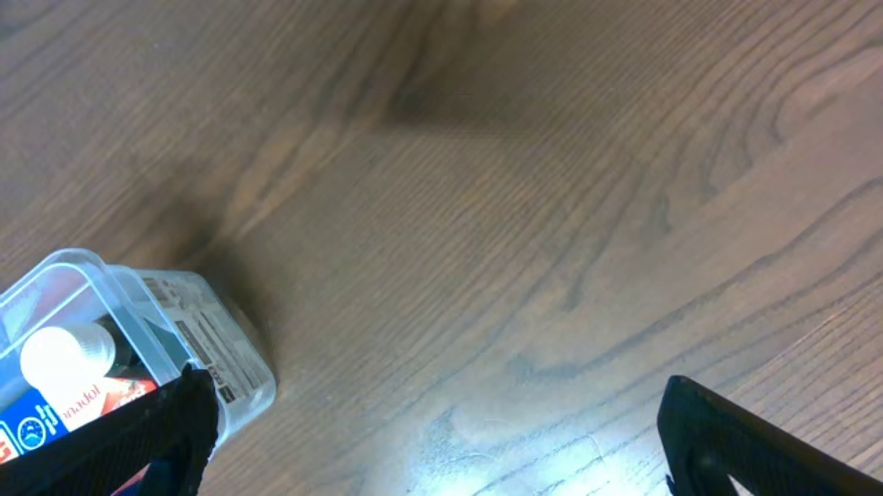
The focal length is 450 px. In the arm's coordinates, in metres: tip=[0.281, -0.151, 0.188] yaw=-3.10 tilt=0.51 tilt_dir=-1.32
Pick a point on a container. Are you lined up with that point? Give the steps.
Container: at (167, 310)
Spot straight below the gripper: (475, 322)
Error right in the picture ≈ -0.167 m
Error up in the picture ≈ 0.010 m
Picture right, in the arm's axes = (cos(yaw), sin(yaw)) = (cos(-3.10), sin(-3.10)) = (-0.999, -0.042)
Picture up, in the arm's axes = (-sin(yaw), cos(yaw)) = (0.042, -0.999)
Move = error right × picture right + error up × picture up = -0.167 × (-0.999, -0.042) + 0.010 × (0.042, -0.999) = (0.167, -0.003) m
New position = tip + move = (0.281, -0.151) + (0.167, -0.003) = (0.448, -0.154) m
Length of the move = √(0.167² + (-0.003)²) = 0.167 m
Lined up (within 0.02 m)? 0.167 ≥ 0.02, so no
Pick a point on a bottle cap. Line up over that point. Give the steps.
Bottle cap: at (69, 353)
Spot straight below the gripper: (475, 322)
Error right in the picture ≈ -0.176 m
Error up in the picture ≈ -0.007 m
Picture right, in the arm's axes = (cos(yaw), sin(yaw)) = (cos(-3.10), sin(-3.10)) = (-0.999, -0.042)
Picture up, in the arm's axes = (-sin(yaw), cos(yaw)) = (0.042, -0.999)
Move = error right × picture right + error up × picture up = -0.176 × (-0.999, -0.042) + (-0.007) × (0.042, -0.999) = (0.176, 0.014) m
New position = tip + move = (0.281, -0.151) + (0.176, 0.014) = (0.457, -0.137) m
Length of the move = √(0.176² + 0.014²) = 0.177 m
Already lined up (within 0.02 m)? 0.177 ≥ 0.02, so no
